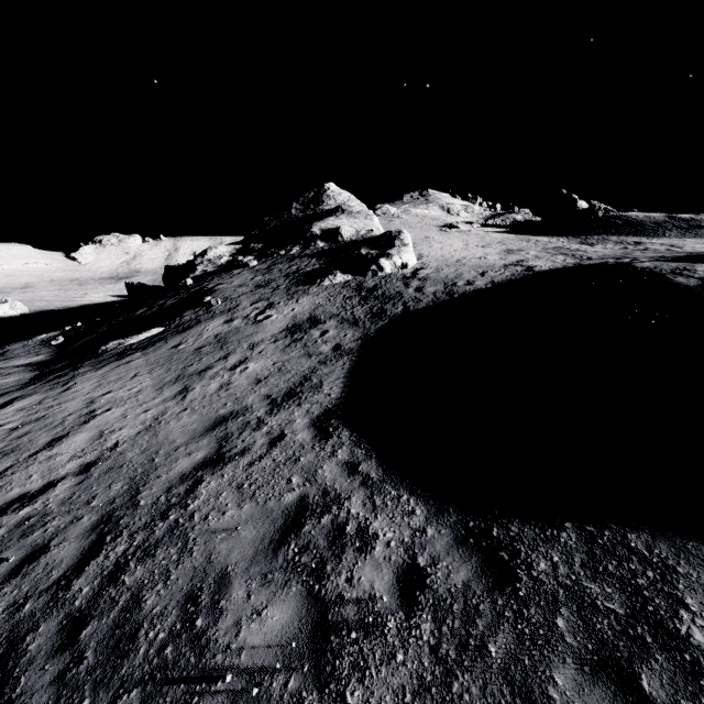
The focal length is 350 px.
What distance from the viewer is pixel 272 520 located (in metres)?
5.36

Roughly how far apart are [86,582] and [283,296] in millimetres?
17323

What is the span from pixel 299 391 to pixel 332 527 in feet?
16.2

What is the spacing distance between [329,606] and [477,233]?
4090 centimetres

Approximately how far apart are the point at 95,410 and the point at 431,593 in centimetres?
1028

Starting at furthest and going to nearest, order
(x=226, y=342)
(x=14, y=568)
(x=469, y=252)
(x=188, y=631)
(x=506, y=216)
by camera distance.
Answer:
1. (x=506, y=216)
2. (x=469, y=252)
3. (x=226, y=342)
4. (x=14, y=568)
5. (x=188, y=631)

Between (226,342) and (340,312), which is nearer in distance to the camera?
(226,342)

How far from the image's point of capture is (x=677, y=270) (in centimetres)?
1130

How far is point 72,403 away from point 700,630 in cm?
1400

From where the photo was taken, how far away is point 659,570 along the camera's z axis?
12.3 ft

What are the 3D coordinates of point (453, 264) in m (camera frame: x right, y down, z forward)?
(6.65, -5.72, 23.02)

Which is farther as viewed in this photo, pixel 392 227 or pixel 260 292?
pixel 392 227

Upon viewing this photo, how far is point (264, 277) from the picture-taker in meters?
26.6

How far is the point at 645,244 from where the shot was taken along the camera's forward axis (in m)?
28.7

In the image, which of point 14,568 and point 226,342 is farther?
point 226,342

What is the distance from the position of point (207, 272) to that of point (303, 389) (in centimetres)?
2961

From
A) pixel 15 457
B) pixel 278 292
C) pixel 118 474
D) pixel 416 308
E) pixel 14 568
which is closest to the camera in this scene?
pixel 14 568

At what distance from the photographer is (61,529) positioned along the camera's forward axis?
593 cm

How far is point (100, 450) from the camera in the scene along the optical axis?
8.12 metres

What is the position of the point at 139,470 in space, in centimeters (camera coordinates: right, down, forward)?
(-432, 240, 715)

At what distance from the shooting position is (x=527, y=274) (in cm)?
1847

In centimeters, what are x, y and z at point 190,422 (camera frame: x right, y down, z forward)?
(-399, 176, 871)

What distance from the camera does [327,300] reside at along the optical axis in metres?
19.2
